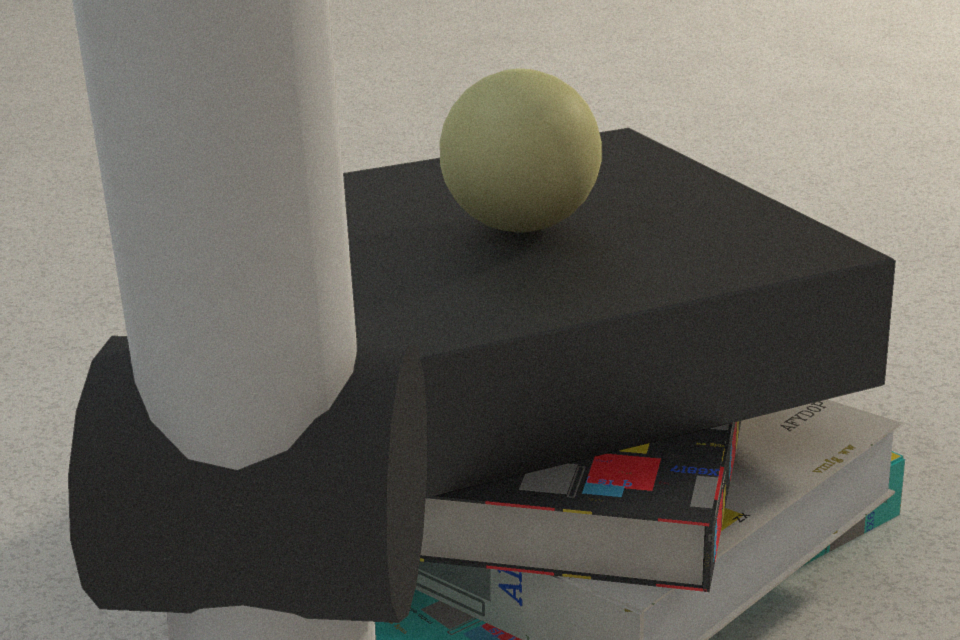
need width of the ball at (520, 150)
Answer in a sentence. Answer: The ball at (520, 150) is approximately 2.2 inches in width.
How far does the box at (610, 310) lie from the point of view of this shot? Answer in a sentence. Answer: By my estimate, the box at (610, 310) is 20.5 inches from the camera.
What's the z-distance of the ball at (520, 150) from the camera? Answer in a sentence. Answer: The scene depth at the ball at (520, 150) is 21.8 inches.
